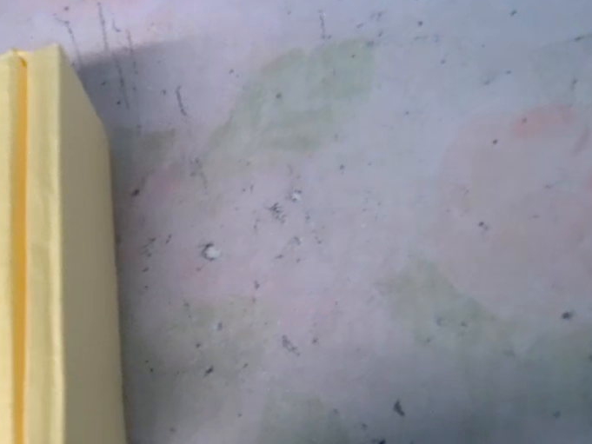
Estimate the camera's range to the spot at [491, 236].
0.148 m
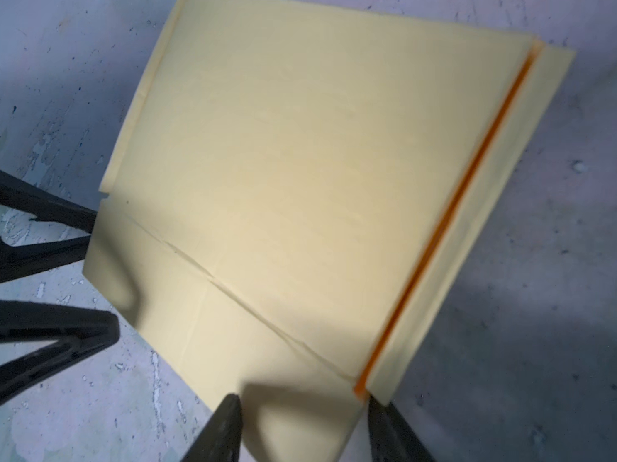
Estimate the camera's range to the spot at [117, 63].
0.238 m
